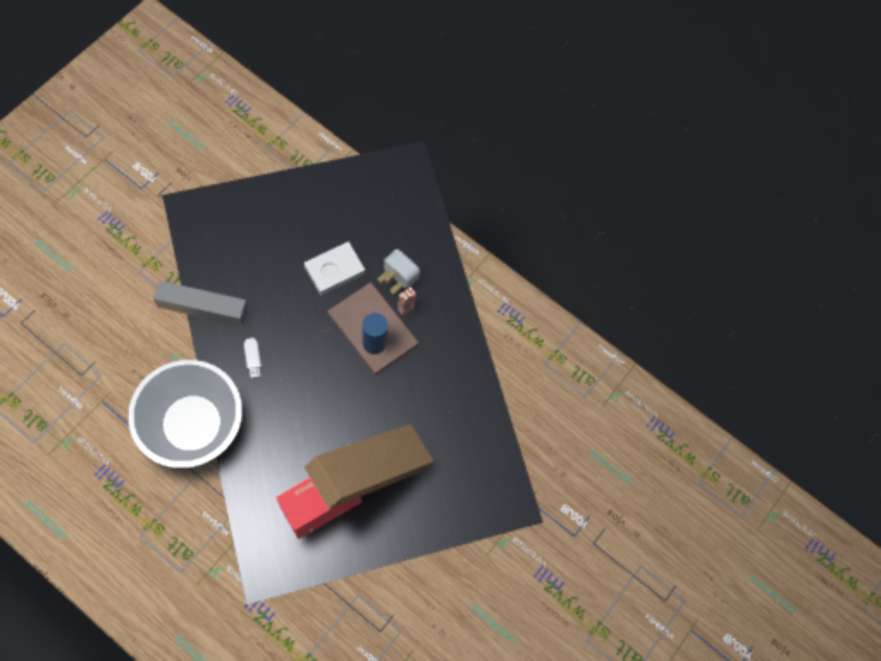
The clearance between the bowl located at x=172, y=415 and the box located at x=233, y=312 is 7 cm.
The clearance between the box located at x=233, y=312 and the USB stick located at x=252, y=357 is 2 cm.
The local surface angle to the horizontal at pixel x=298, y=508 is 0 degrees.
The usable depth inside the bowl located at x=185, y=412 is 4 cm.
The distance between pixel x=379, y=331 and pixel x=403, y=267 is 11 cm.
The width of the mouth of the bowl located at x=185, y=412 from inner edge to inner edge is 12 cm.
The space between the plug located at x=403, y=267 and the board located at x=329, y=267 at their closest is 2 cm.
